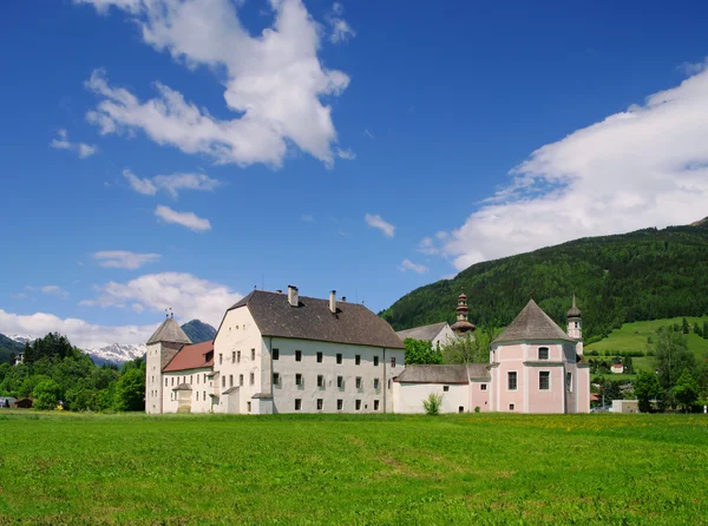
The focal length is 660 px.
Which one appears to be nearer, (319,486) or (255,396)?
(319,486)

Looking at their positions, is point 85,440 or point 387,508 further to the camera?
point 85,440

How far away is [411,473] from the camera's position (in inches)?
757

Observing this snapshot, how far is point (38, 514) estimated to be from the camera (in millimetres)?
12781

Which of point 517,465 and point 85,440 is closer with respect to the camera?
point 517,465

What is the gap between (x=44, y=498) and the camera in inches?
565

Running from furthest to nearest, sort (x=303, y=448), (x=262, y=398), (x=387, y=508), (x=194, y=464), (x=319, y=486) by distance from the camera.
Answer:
(x=262, y=398) → (x=303, y=448) → (x=194, y=464) → (x=319, y=486) → (x=387, y=508)

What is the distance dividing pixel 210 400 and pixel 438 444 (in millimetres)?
54947

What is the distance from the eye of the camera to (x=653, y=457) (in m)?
22.2

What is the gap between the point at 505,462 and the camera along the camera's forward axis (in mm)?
21188

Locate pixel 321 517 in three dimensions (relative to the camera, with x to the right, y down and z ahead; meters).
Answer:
(-0.64, 5.01, 13.00)

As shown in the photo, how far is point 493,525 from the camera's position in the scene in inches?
476

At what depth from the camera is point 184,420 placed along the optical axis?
49750 mm

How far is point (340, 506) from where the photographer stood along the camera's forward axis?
1413cm

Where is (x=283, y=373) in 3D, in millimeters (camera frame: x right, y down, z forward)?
(-7373, 11586, 69250)

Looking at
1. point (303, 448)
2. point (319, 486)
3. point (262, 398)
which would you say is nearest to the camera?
point (319, 486)

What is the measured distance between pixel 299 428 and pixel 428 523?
27.5 meters

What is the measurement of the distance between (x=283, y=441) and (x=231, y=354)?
4726cm

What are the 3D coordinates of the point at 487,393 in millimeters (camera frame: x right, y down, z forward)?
(14711, 14322, 72438)

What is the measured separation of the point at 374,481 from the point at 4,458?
11655 millimetres

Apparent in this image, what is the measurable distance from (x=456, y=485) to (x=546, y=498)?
267 cm

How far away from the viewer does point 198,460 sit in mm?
20344

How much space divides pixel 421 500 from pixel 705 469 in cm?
929
